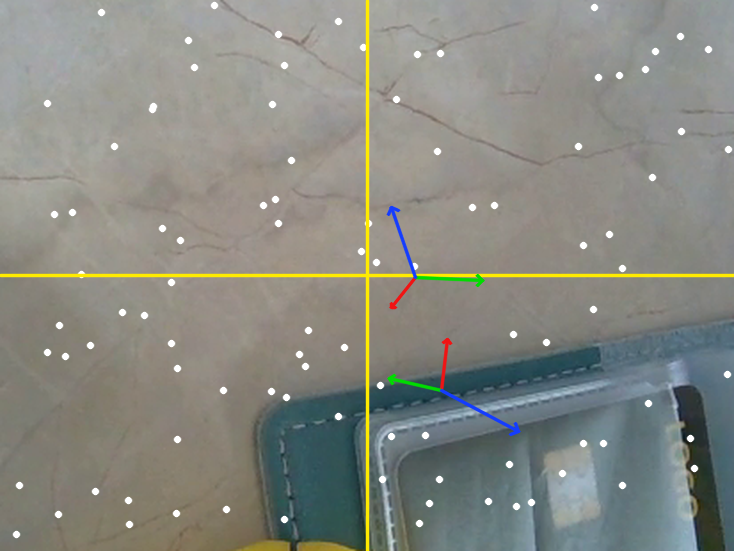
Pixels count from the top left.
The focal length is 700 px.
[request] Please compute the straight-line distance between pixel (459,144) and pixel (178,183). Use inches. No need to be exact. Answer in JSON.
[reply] {"estimate_in": 2}
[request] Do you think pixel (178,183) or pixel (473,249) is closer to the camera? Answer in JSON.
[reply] {"estimate": "pixel (178,183)"}
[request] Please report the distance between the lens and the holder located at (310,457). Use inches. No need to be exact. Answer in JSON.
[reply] {"estimate_in": 4}
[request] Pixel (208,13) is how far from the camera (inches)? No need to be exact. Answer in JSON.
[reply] {"estimate_in": 4}
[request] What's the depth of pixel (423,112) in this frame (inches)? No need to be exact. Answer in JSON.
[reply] {"estimate_in": 4}
